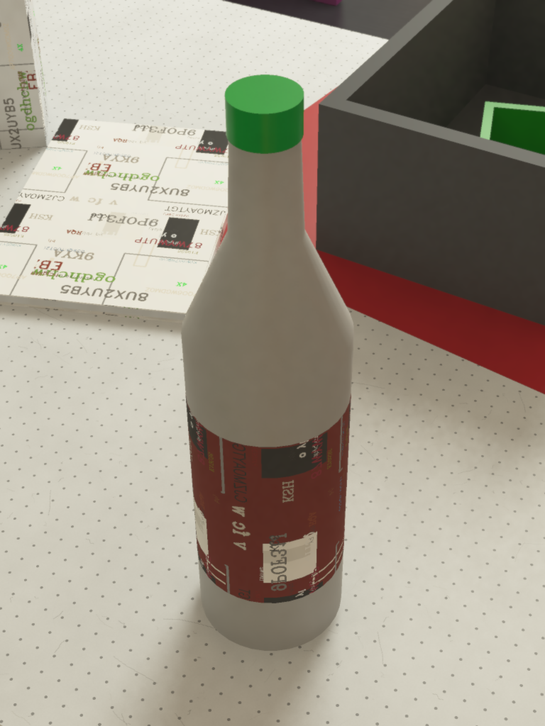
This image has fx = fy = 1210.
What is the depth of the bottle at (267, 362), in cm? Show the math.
Physical size ~ 7.4 cm
Opposite edges: (183, 362), (352, 362)
Apparent size = 352 - 183 = 169 px
Distance = focal length * physical size / apparent size = 1210 * 7.4 / 169 = 53.0 cm
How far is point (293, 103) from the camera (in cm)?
45.1
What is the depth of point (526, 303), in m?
0.820
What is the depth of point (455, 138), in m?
0.776
